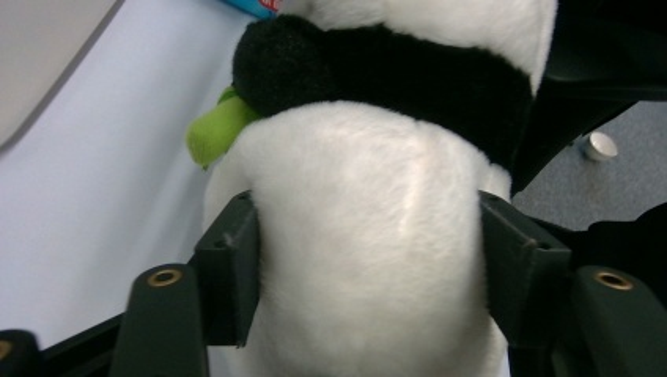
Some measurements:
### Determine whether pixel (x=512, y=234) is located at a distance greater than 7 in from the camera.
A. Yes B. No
B

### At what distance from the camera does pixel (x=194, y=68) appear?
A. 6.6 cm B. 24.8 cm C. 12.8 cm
B

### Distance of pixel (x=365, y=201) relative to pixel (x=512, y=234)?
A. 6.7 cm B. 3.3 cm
B

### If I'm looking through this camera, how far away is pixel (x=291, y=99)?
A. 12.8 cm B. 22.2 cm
A

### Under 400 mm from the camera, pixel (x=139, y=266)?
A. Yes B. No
A

